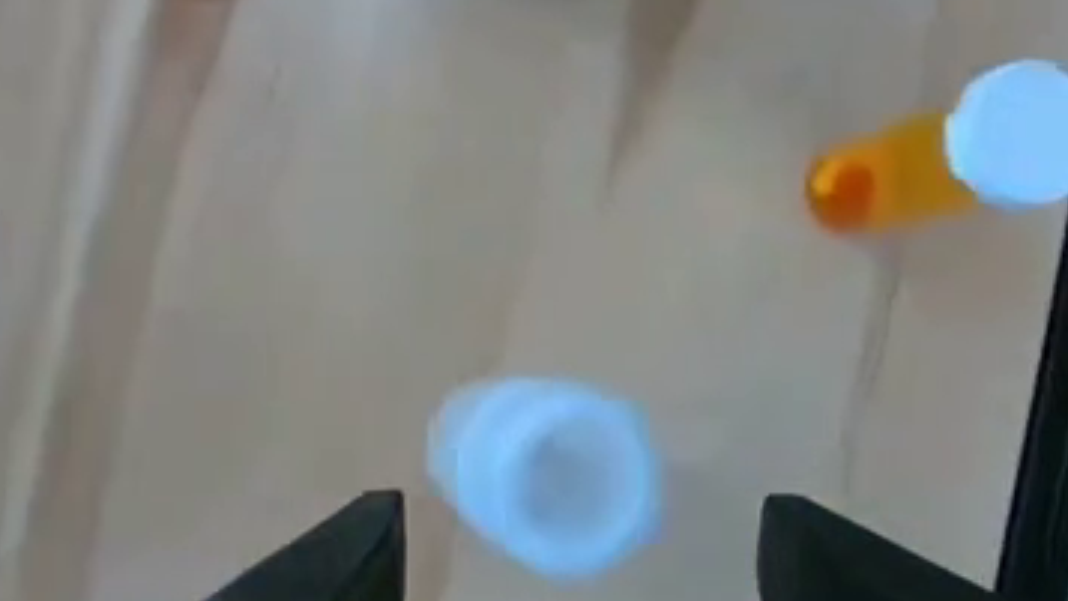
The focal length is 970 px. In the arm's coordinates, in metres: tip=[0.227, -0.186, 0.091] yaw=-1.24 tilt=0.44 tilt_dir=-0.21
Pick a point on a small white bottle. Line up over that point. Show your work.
Small white bottle: pixel (542, 464)
Where the gripper would land: (440, 469)
Error right in the picture ≈ 0.024 m
Error up in the picture ≈ 0.000 m
Picture right, in the arm's axes = (cos(yaw), sin(yaw)) = (cos(-1.24), sin(-1.24)) = (0.325, -0.946)
Picture up, in the arm's axes = (-sin(yaw), cos(yaw)) = (0.946, 0.325)
Move = error right × picture right + error up × picture up = 0.024 × (0.325, -0.946) + 0.000 × (0.946, 0.325) = (0.008, -0.023) m
Goal = tip + move = (0.227, -0.186) + (0.008, -0.023) = (0.235, -0.209) m
Length of the move = √(0.008² + (-0.023)²) = 0.024 m
Lined up already (within 0.02 m)? 0.024 ≥ 0.02, so no
